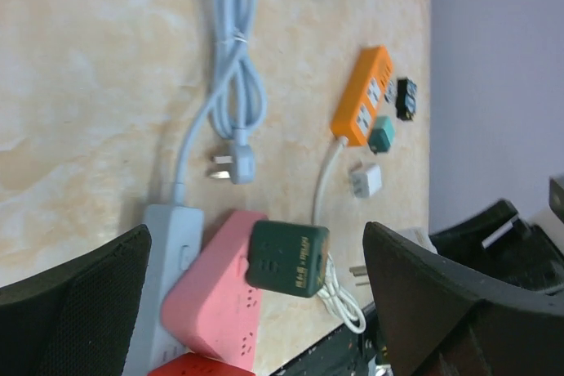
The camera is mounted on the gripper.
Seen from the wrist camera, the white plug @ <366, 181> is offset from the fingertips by 15.3 centimetres right.
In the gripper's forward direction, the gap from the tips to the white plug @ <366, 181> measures 24.6 centimetres.
